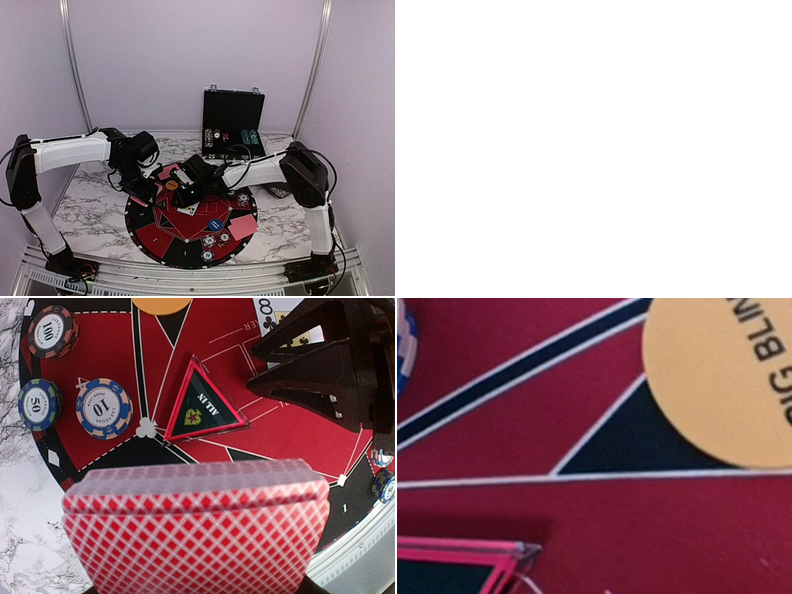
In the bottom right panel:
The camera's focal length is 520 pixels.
The depth at the orange disc located at 764,351 is 0.097 metres.
The depth at the spot at 644,349 is 0.104 metres.
From the viewpoint of this photo, the spot at 559,347 is 0.113 metres away.
Of the spot at 771,494 and the spot at 539,303, the one with the larger depth is the spot at 539,303.
The spot at 675,422 and the orange disc located at 764,351 are 0.023 metres apart.
